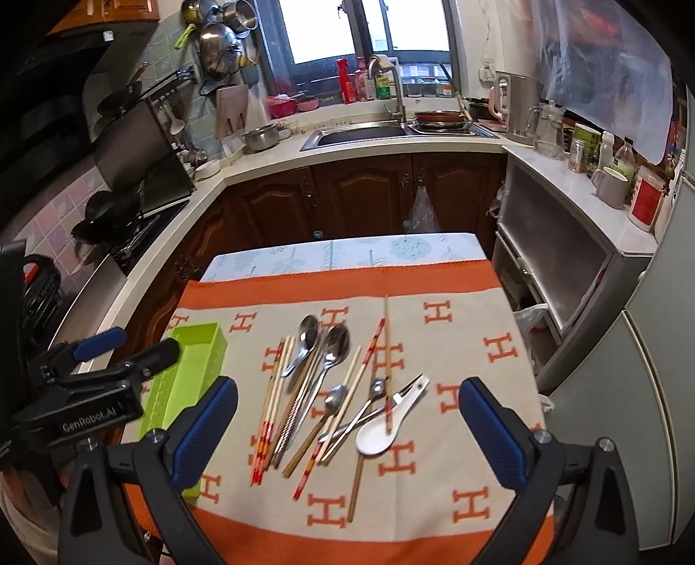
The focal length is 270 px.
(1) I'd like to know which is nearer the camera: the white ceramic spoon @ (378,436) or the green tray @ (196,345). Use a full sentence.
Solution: Of the white ceramic spoon @ (378,436) and the green tray @ (196,345), nearest the camera position is the white ceramic spoon.
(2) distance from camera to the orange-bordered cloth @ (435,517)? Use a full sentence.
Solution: Along the camera's viewing axis, the orange-bordered cloth @ (435,517) is 0.203 m out.
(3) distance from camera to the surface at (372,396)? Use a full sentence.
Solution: The camera is separated from the surface at (372,396) by 0.331 m.
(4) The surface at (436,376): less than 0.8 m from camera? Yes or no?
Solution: yes
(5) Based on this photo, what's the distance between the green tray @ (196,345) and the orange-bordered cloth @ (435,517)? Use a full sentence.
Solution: The direct distance between the green tray @ (196,345) and the orange-bordered cloth @ (435,517) works out to 0.481 m.
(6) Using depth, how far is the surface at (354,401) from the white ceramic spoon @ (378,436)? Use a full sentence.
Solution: As the crow flies, the surface at (354,401) to the white ceramic spoon @ (378,436) is 0.063 m.
